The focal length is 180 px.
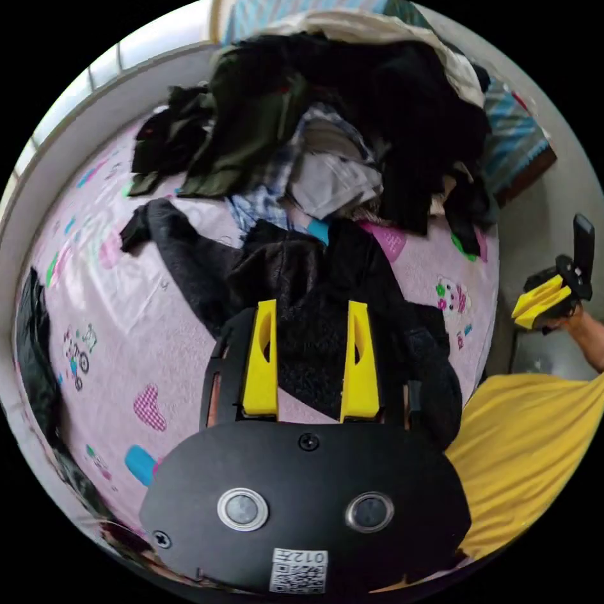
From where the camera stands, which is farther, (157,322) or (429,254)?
(429,254)

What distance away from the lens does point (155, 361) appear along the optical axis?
0.24 metres

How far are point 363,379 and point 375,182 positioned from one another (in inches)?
15.71

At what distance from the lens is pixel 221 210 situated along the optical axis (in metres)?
0.33

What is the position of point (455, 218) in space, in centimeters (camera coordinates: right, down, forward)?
(48.8, -27.1, 41.2)

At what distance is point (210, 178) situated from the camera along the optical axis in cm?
32.0

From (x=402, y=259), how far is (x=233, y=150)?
1.418 feet

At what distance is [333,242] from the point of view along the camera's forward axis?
0.32 meters

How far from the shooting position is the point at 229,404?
2.43 inches

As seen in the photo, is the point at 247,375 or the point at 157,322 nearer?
the point at 247,375

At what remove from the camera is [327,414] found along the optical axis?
23.5 cm

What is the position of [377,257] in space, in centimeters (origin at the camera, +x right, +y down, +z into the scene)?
(13.9, -8.2, 30.8)

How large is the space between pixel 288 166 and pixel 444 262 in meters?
0.44

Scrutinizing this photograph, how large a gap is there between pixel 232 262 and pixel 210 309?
8.8 centimetres

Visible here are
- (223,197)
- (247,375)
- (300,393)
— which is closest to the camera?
(247,375)

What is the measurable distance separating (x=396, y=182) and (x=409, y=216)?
0.09m

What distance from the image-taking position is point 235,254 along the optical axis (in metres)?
0.29

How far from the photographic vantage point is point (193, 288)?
10.17 inches

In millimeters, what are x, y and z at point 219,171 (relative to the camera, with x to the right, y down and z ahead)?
(-181, -285, 310)

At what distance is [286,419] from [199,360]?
0.17m

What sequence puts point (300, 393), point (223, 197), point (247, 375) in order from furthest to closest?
point (223, 197) → point (300, 393) → point (247, 375)

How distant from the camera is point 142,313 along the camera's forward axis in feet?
0.82
